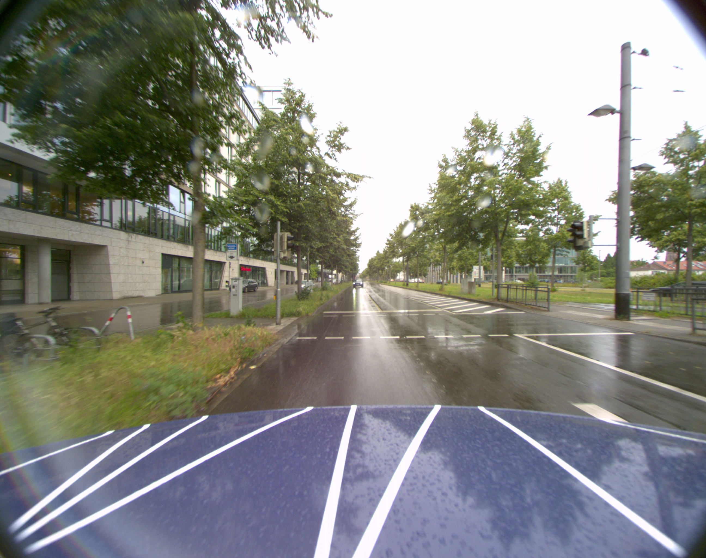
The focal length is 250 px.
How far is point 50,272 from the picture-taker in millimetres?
13916

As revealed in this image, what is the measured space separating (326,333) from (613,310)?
10291 millimetres

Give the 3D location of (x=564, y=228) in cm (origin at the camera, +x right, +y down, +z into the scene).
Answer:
(1831, -462, 2162)

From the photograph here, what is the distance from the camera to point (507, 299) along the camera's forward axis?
1258 cm

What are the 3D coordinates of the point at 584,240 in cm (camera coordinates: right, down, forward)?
(743, -134, 800)

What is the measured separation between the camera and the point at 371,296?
1841 centimetres

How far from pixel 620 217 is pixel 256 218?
1076cm

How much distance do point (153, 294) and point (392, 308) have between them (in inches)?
776

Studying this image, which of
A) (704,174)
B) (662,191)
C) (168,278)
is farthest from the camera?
(168,278)

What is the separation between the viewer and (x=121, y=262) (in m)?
17.2

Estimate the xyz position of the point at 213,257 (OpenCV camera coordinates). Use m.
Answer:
(-16.06, -2.70, 28.21)

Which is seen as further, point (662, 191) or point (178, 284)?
point (178, 284)

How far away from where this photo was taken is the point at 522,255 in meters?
45.0

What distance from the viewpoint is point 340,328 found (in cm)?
830

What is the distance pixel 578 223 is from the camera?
307 inches

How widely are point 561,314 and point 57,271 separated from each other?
93.0ft

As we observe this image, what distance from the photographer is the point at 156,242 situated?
2022 cm

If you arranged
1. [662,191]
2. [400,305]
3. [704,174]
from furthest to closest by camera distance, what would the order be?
[704,174] → [662,191] → [400,305]

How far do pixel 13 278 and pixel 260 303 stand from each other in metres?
14.1

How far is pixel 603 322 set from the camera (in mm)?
7073

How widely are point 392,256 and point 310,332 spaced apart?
47.5 metres

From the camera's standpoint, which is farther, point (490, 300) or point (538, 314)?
point (490, 300)

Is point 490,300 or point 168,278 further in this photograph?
point 168,278
